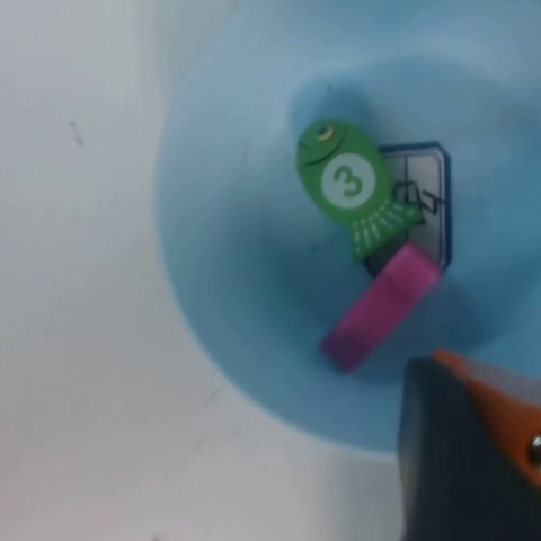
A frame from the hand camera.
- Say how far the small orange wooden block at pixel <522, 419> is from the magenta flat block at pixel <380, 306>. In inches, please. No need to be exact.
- They're about 3 inches apart.
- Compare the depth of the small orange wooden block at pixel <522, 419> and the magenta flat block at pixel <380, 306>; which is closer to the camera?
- The small orange wooden block is closer to the camera.
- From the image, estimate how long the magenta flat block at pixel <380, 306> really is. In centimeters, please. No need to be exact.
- close to 4 centimeters
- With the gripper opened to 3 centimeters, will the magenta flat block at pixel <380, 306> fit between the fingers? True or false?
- true
